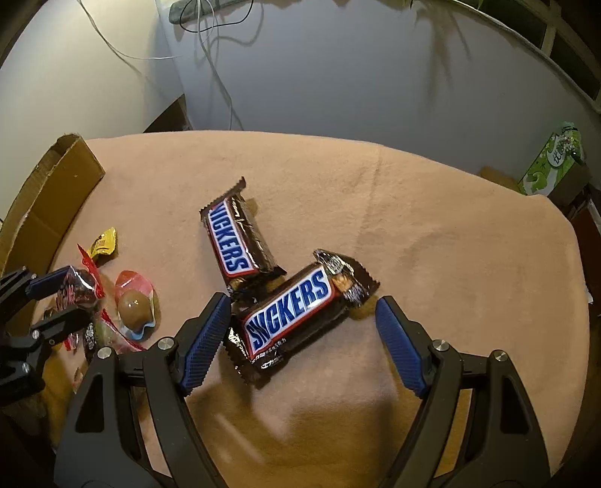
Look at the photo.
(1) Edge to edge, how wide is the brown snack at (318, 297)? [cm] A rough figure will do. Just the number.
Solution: 3
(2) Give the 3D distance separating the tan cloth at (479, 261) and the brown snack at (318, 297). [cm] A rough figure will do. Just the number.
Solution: 12
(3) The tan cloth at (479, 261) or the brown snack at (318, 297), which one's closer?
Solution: brown snack
